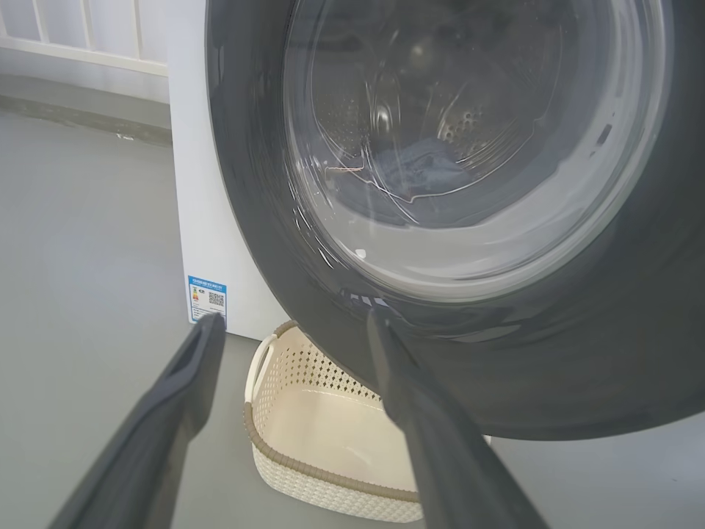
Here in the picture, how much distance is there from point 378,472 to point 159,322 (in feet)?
1.40

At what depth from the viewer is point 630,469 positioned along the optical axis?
0.59m

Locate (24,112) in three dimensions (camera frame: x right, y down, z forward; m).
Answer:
(-1.060, -0.494, 1.001)

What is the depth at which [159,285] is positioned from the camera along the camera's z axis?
25.96 inches

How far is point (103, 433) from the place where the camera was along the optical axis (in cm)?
43.7

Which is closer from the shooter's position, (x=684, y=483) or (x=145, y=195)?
(x=684, y=483)

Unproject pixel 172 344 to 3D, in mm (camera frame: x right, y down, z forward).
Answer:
(-298, 134, 571)

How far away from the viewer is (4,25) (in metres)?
0.91

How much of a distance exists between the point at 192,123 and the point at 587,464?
740 mm

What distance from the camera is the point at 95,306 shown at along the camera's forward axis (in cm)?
59.0

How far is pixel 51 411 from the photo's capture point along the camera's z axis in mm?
440

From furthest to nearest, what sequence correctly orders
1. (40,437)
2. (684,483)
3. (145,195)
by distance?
1. (145,195)
2. (684,483)
3. (40,437)

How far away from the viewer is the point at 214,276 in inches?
20.53

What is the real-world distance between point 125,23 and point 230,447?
110.4cm

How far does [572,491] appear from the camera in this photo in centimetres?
54.1

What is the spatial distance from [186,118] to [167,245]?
432mm

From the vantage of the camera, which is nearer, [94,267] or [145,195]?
[94,267]
